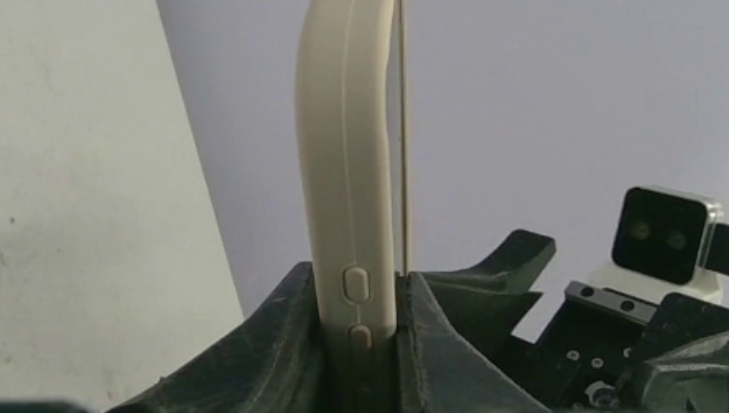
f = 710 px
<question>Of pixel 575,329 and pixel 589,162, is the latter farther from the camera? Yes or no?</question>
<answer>Yes</answer>
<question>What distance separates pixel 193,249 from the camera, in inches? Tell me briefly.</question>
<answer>It's 26.4 inches away.</answer>
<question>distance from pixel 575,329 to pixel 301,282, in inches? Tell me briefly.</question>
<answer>Around 8.8 inches.</answer>
